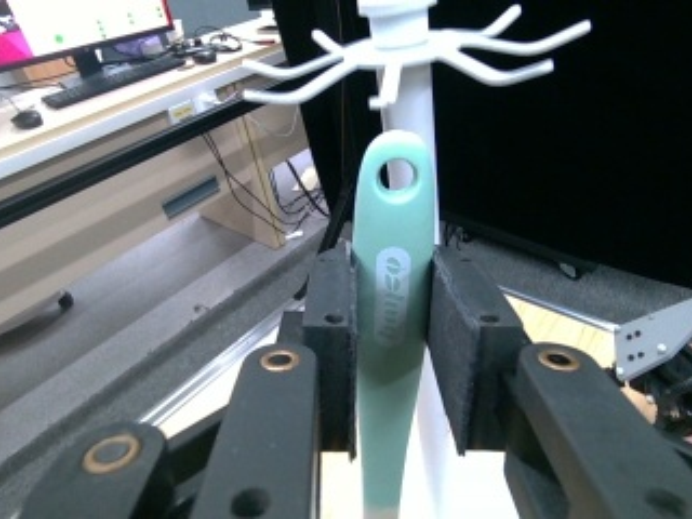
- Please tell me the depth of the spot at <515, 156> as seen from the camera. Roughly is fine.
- The depth of the spot at <515, 156> is 1.4 meters.
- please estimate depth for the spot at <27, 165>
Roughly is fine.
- Seen from the camera, the spot at <27, 165> lies at a depth of 1.2 meters.
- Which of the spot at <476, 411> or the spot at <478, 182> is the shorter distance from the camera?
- Of the spot at <476, 411> and the spot at <478, 182>, nearest the camera position is the spot at <476, 411>.
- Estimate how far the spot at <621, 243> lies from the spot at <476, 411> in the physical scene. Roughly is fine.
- Measured point to point, the spot at <476, 411> and the spot at <621, 243> are 1.5 meters apart.
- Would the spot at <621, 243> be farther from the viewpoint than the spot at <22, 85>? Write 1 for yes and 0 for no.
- 0
